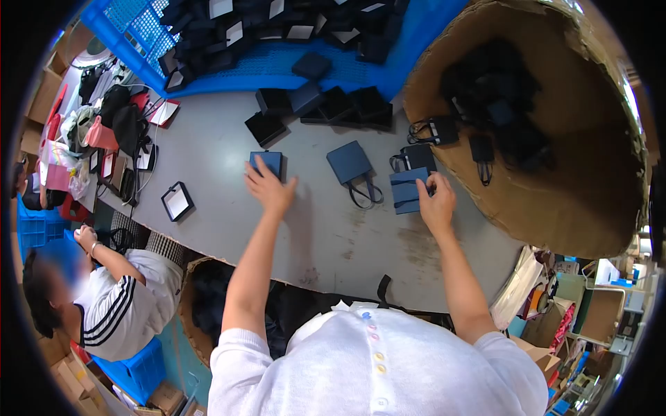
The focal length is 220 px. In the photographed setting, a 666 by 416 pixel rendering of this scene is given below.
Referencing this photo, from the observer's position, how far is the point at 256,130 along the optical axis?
1.724 ft

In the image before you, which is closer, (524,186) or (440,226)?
(440,226)

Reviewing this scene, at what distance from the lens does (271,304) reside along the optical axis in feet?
2.695

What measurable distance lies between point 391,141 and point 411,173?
0.658ft

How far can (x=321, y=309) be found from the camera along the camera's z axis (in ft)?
1.438

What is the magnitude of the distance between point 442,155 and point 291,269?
0.582 metres

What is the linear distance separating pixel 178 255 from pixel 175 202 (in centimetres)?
30.6

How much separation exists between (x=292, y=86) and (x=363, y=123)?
23.1 centimetres

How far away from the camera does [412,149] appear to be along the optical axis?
0.586 metres

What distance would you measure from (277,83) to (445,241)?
59.6cm

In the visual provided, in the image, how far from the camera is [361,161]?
55.9 centimetres

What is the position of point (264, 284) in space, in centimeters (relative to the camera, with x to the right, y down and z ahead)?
(-14.7, 13.7, 37.0)

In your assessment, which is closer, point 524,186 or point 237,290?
point 237,290

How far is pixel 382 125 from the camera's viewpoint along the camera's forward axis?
0.581 metres

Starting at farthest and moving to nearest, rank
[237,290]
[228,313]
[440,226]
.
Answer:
[440,226], [237,290], [228,313]

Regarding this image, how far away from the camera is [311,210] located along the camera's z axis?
577 millimetres

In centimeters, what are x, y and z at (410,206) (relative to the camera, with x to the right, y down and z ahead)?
(15.0, -1.2, 46.1)

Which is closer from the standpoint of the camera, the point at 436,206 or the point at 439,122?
the point at 436,206

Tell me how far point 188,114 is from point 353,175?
1.849ft

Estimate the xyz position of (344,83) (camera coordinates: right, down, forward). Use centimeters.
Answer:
(0.7, -38.9, 56.9)

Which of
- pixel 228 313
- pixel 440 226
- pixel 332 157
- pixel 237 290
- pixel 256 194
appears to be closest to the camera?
pixel 228 313

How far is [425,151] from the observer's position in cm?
59.9

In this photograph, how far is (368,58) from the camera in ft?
1.915
